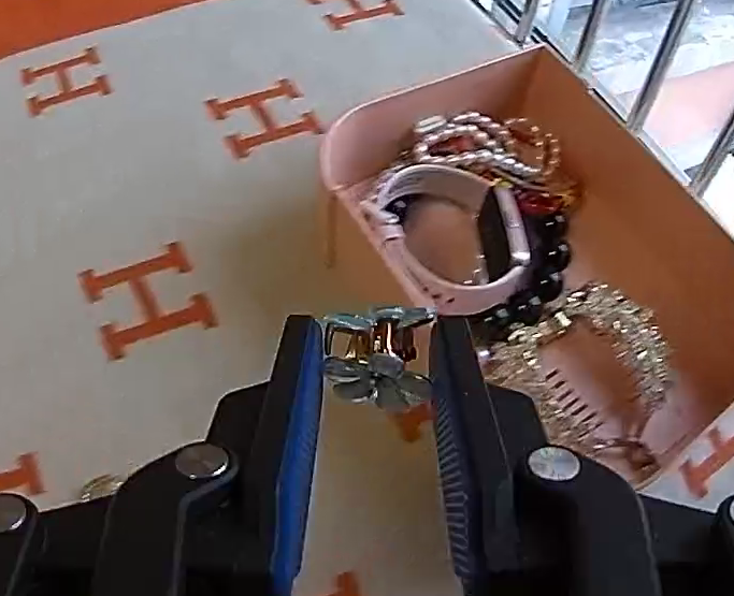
Between the pink tray at (691,217) and the flower clip at (369,383), the one closer to the camera is the flower clip.
From where the picture was taken, the spot at pixel (540,104) is about 30.3 centimeters away.
From the viewpoint of this photo, the spot at pixel (426,444) is 23.8 centimeters away.
